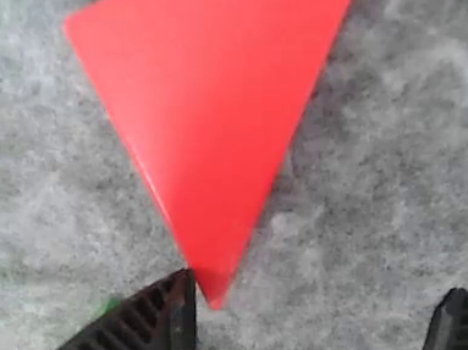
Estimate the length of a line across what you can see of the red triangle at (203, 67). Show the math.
Actual size ≈ 4.7 cm
Endpoints: (75, 13), (302, 109)
Size in the image = sqrt((302 - 75)^2 + (109 - 13)^2) = 246 px
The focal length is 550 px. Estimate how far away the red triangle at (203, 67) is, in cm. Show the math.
Depth = focal length * actual size / size in the image = 550 * 4.7 / 246 = 10.5 cm
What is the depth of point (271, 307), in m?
0.135
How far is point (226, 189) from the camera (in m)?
0.116
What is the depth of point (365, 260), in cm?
13.0
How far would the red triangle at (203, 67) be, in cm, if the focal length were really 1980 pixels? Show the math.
Depth = focal length * actual size / size in the image = 1980 * 4.7 / 246 = 37.8 cm
